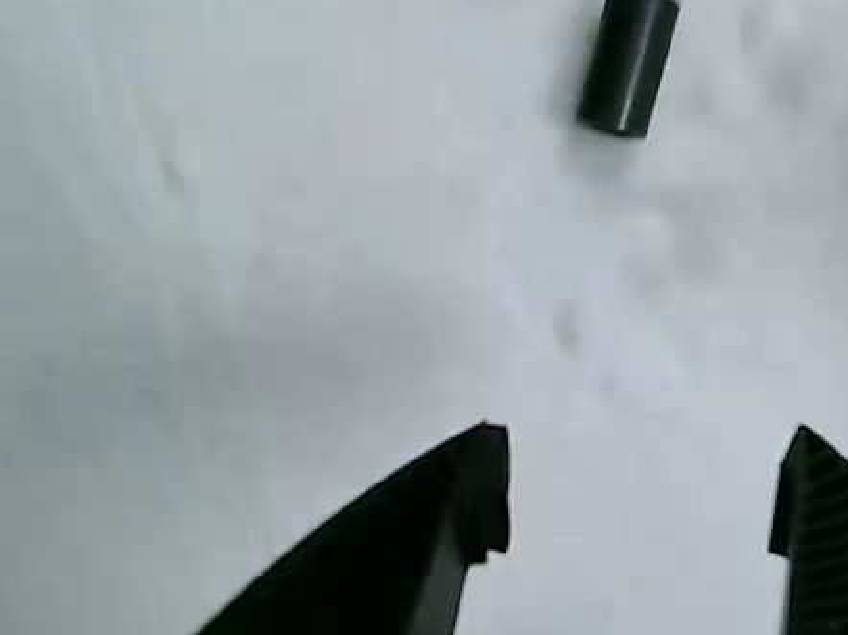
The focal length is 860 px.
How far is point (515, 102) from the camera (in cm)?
23.4
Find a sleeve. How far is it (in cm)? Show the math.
Pixel: (624, 60)
Edges: (591, 51), (662, 69)
Size in pixels = √((662 − 591)² + (69 − 51)²) = 73 px
Actual size ≈ 1.8 cm
Depth = focal length × actual size / size in pixels = 860 × 1.8 / 73 = 21.2 cm
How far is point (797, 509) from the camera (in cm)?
11.0
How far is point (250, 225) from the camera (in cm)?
24.3
